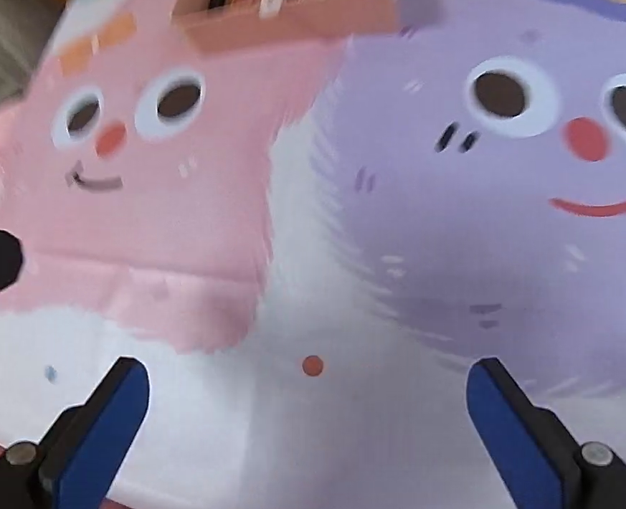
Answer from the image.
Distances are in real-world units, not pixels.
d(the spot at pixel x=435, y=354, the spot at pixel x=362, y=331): 1.7 in
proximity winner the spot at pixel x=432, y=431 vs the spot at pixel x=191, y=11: the spot at pixel x=432, y=431
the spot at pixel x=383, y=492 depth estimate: 8.6 in
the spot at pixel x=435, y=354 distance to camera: 9.2 in
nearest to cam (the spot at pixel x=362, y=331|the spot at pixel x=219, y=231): the spot at pixel x=362, y=331
